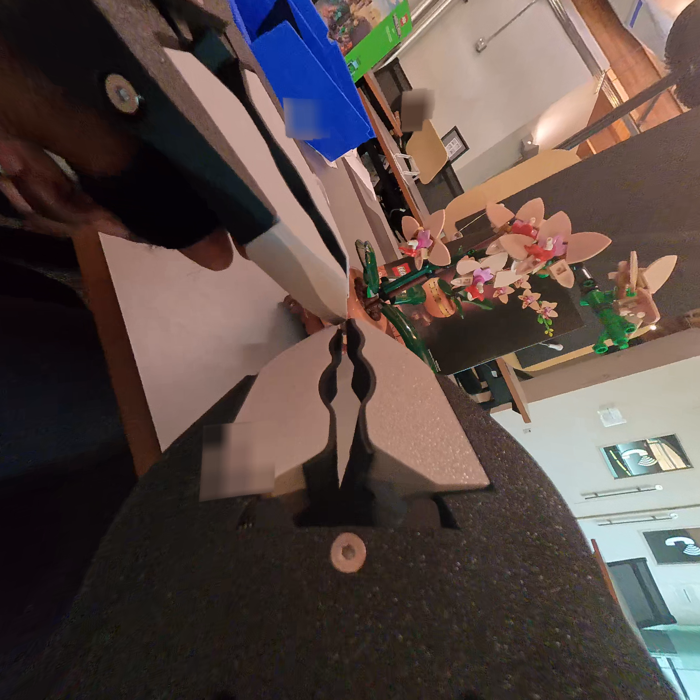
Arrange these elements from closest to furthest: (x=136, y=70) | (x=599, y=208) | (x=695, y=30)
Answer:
(x=136, y=70) < (x=599, y=208) < (x=695, y=30)

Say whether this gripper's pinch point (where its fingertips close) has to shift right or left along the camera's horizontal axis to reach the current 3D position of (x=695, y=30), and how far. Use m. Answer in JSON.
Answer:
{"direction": "right", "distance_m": 1.348}

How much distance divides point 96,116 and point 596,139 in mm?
7110

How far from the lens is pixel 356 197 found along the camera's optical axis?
68.3 centimetres

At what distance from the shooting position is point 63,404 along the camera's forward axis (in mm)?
238

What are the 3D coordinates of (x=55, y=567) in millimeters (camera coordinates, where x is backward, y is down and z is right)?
(-202, 149, -202)

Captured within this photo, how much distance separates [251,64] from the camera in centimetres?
11.2

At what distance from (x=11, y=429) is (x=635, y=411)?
5.30m

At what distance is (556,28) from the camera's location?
3806 millimetres

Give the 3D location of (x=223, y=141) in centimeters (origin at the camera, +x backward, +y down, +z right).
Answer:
(-7.1, -5.0, -3.0)

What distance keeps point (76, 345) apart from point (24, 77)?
0.26 metres

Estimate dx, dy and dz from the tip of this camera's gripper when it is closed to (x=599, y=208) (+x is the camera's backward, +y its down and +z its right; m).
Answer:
(-0.330, -0.217, 0.404)

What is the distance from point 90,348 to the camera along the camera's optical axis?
26.6cm

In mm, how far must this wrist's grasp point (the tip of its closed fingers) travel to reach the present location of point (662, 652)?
6243

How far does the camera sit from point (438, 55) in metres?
4.46

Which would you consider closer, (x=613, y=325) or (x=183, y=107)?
(x=183, y=107)

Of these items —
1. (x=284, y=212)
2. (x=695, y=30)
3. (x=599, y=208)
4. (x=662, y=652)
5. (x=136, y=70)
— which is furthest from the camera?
(x=662, y=652)

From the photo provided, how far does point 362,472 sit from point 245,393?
0.21 metres

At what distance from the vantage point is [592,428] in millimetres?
3960

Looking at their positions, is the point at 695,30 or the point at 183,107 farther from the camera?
the point at 695,30

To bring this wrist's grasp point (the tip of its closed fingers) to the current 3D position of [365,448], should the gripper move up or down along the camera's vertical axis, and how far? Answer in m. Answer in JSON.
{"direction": "down", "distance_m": 0.035}

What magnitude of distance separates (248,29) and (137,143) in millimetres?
659

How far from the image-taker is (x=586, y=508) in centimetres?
404.0

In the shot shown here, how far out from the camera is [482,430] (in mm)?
76

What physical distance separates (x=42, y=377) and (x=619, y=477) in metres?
5.50

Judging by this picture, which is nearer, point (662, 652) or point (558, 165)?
point (558, 165)

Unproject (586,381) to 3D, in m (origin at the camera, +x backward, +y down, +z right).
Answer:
(-4.162, 0.442, 3.350)
